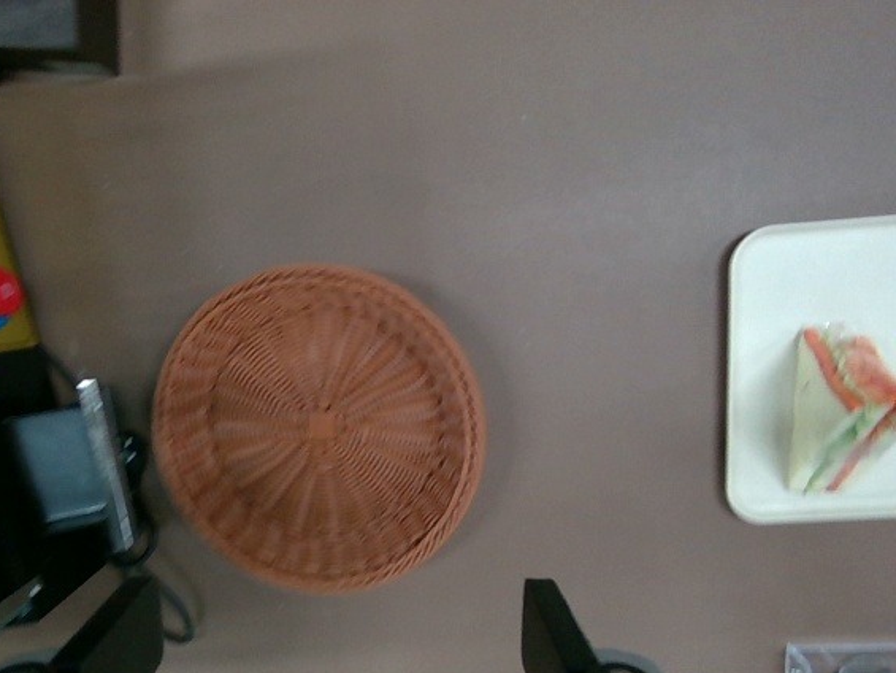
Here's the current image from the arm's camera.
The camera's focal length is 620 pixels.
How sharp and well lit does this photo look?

Slightly blurry, with soft, dim lighting

Tell me the gap between the fingertips and the round reddish-brown basket at (317, 430). Roughly is fine. Reply in plain English.

42 cm, roughly.

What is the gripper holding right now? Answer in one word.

Nothing

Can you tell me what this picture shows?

A view down onto a grey-brown surface with an empty round wicker basket, a white tray holding a wedge-shaped sandwich on the right, and some dark equipment with cables on the left.

